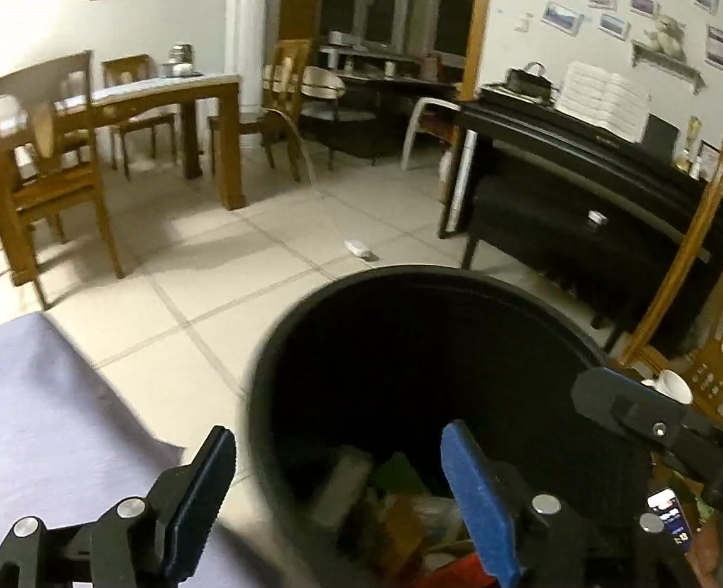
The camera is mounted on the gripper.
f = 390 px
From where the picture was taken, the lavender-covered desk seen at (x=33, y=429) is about 15.6 centimetres away.
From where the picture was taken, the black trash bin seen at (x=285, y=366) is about 24.4 centimetres away.
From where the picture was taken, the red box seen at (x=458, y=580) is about 25.4 centimetres away.
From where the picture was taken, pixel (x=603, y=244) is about 119.0 centimetres away.
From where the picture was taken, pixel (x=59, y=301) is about 128.0 centimetres away.
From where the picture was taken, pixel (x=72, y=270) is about 146.3 centimetres away.
